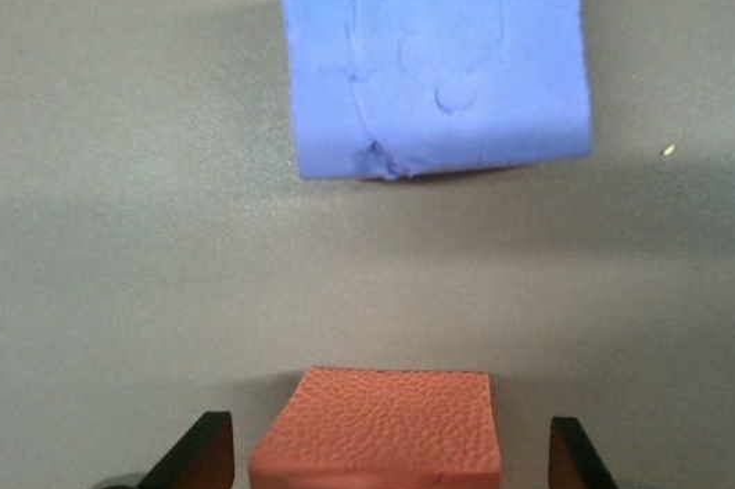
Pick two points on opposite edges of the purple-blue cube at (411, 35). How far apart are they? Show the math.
Real span ~ 5.9 cm
Opposite edges: (287, 46), (582, 21)
Span in the image = sqrt((582 - 287)**2 + (46 - 21)**2) = 296 px
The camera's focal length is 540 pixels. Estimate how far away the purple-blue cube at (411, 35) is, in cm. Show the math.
Distance = focal length * real span / span in the image = 540 * 5.9 / 296 = 10.8 cm
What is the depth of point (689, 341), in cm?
17.1
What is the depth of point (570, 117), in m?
0.108
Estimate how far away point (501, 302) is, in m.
0.173
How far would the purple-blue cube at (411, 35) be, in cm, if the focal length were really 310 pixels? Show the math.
Distance = focal length * real span / span in the image = 310 * 5.9 / 296 = 6.2 cm
